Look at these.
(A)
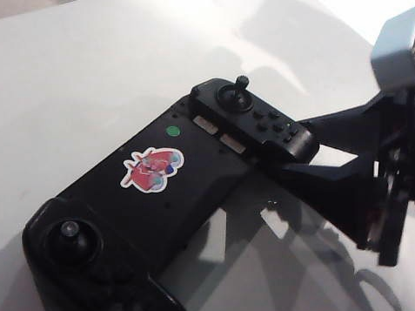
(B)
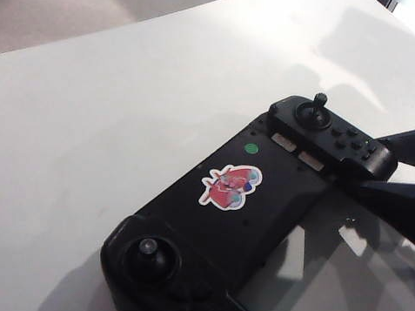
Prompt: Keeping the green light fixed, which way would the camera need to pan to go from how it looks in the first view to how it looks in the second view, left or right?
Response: left

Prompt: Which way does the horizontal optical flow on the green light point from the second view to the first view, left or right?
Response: left

